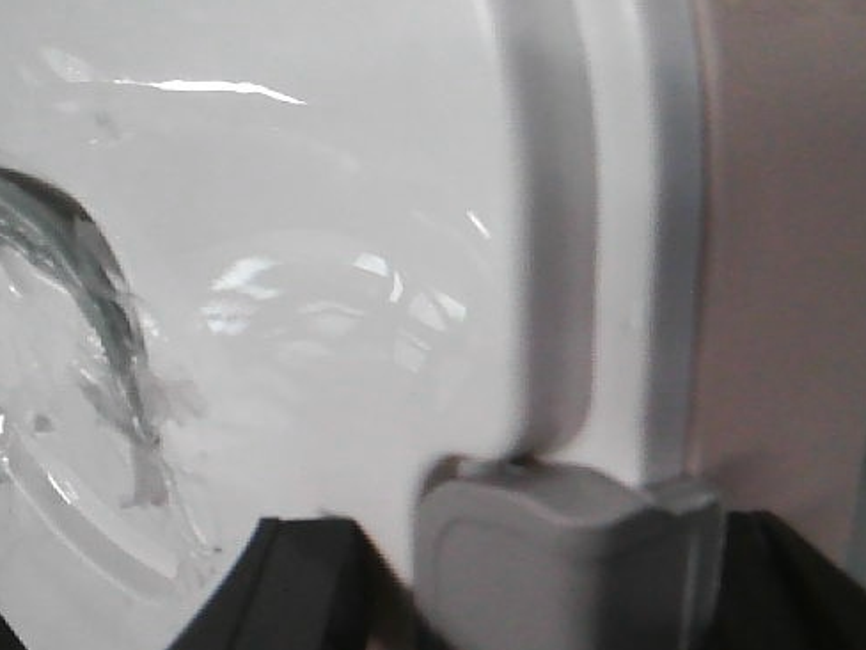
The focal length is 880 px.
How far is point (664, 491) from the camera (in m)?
0.089
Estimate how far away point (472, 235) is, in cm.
8.5
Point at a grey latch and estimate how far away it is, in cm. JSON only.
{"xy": [566, 585], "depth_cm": 8.2}
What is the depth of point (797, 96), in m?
0.083
